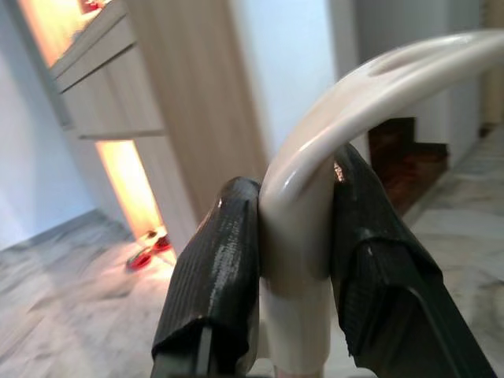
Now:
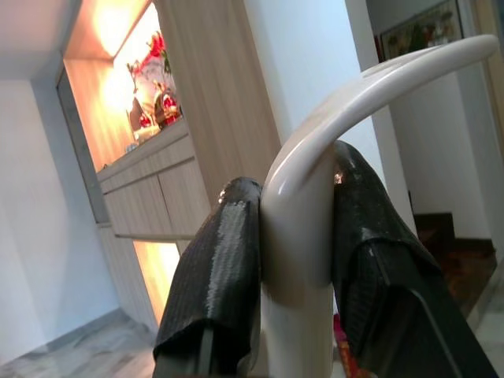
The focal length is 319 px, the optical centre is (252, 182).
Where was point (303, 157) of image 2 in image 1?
moved
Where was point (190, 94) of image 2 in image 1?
out of view
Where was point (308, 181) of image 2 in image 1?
moved
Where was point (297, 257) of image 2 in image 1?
moved
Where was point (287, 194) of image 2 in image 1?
moved
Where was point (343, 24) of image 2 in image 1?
out of view
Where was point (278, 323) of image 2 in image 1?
moved
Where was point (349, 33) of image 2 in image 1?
out of view
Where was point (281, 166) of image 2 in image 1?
moved
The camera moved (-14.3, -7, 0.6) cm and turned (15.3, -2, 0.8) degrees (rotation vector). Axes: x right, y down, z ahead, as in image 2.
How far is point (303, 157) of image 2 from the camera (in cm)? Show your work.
In image 1: it moved, so can't triangulate
Estimated depth ≈ 7.0 cm
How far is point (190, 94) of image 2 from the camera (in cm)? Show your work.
In image 1: out of view, so can't triangulate
Estimated depth ≈ 113.0 cm
